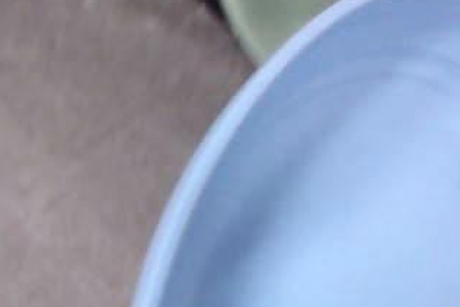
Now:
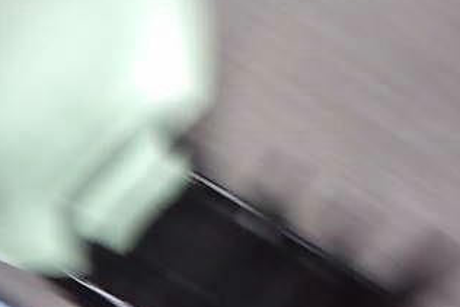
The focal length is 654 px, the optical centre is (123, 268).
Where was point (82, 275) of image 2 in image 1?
hidden
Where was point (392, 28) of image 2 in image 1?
out of view
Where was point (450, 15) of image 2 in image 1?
out of view
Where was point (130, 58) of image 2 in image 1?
out of view
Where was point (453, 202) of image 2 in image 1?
out of view
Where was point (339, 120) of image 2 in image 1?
out of view
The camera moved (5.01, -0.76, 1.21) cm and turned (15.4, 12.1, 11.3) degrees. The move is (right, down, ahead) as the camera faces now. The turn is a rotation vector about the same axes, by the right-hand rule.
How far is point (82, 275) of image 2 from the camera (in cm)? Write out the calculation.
Same point in image 1: hidden, so can't triangulate
Depth by eye ≈ 34.8 cm
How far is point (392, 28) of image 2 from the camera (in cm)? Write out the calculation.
Same point in image 1: out of view, so can't triangulate
Depth by eye ≈ 52.1 cm
